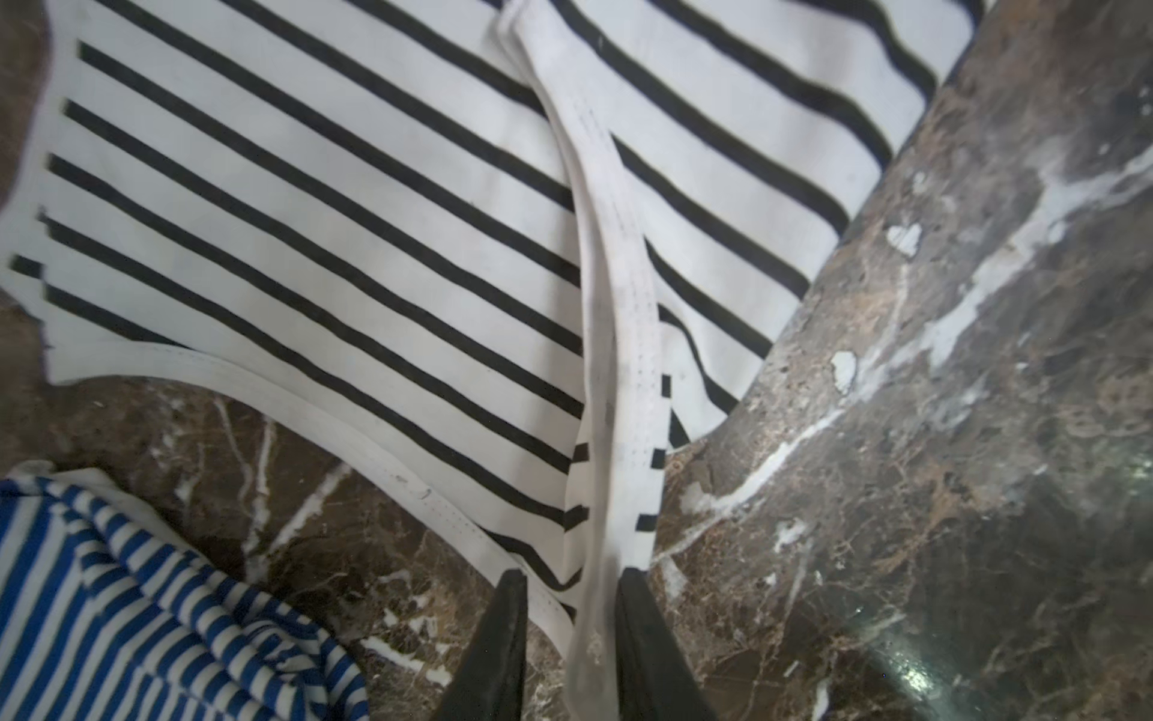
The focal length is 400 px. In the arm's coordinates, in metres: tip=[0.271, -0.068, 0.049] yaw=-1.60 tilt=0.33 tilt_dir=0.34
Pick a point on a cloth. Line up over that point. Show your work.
Cloth: at (134, 634)
Going straight down, the gripper lands at: (584, 509)
Gap right in the picture ≈ -0.153 m
Gap up in the picture ≈ -0.042 m
Picture right, in the arm's axes = (cos(yaw), sin(yaw)) = (cos(-1.60), sin(-1.60)) = (-0.029, -1.000)
Picture up, in the arm's axes = (-sin(yaw), cos(yaw)) = (1.000, -0.029)
Move = gap right * picture right + gap up * picture up = -0.153 * (-0.029, -1.000) + (-0.042) * (1.000, -0.029) = (-0.038, 0.154) m
New position = tip + move = (0.271, -0.068) + (-0.038, 0.154) = (0.233, 0.086) m
Length of the move = sqrt((-0.038)^2 + 0.154^2) = 0.159 m
Lined up before moving (within 0.02 m)? 0.159 >= 0.02, so no
